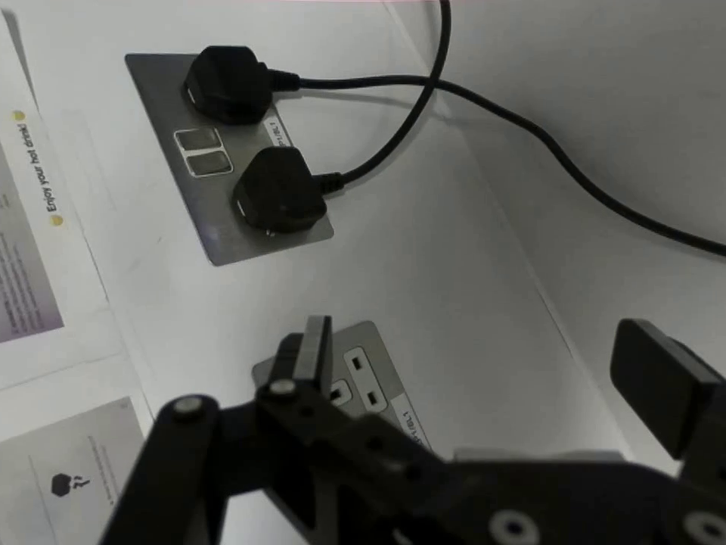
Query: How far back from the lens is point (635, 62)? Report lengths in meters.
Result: Roughly 0.323 meters.
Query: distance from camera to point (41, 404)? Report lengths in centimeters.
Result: That's 22.8 centimeters.
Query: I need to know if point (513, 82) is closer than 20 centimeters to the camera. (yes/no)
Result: No.
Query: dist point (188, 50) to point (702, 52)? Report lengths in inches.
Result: Estimated: 12.4 inches.
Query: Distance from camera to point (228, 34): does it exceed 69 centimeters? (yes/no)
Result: No.
